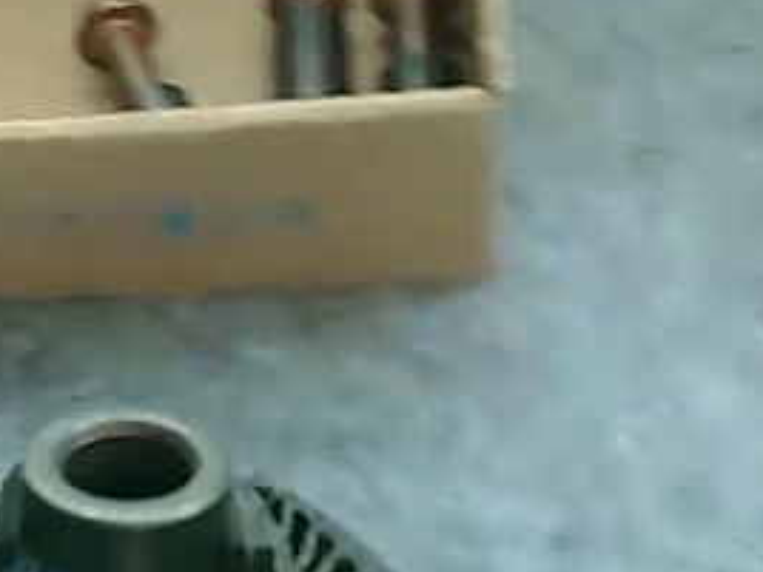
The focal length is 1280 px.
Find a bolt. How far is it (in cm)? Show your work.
Pixel: (311, 1)
Endpoints: (274, 33), (345, 26)
Size in the image = √((345 − 274)² + (33 − 26)²) = 71 px
Real size ≈ 1.6 cm
Depth = focal length × real size / size in the image = 1280 × 1.6 / 71 = 28.8 cm
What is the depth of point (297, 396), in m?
0.26
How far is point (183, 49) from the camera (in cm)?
31.2
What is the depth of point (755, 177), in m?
0.26
